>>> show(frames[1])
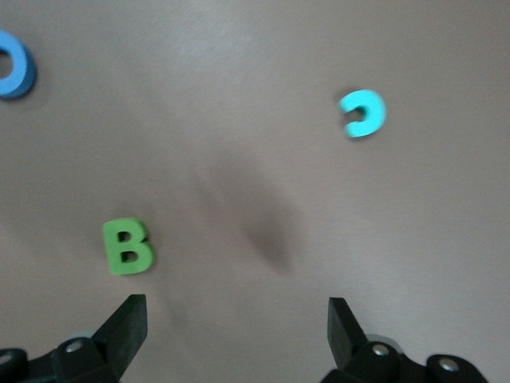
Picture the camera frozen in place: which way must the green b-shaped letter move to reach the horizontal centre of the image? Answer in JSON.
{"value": "right"}
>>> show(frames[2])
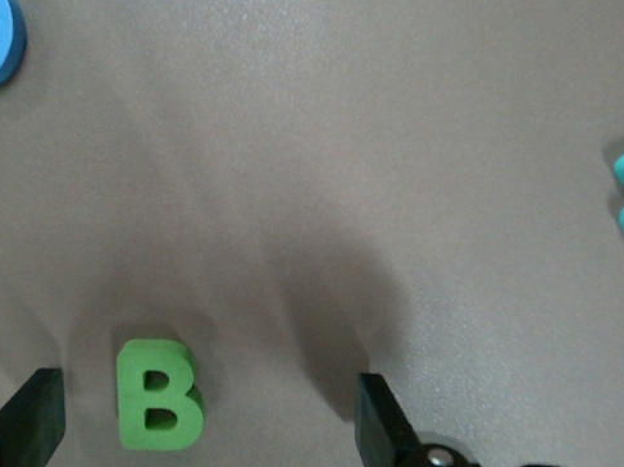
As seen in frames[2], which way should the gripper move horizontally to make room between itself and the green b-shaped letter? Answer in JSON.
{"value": "right"}
